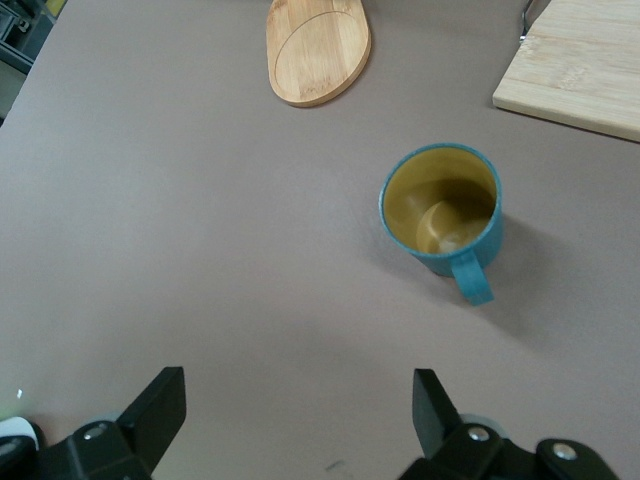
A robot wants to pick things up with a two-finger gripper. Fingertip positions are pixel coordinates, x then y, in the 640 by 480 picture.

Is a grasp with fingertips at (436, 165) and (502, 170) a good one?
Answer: No

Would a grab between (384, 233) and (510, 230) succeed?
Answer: Yes

